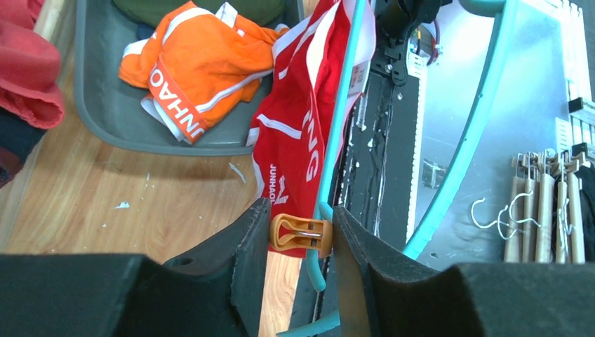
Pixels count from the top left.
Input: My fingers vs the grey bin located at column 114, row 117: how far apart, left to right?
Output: left: 0.227 m
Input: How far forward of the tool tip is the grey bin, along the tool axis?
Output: 0.193 m
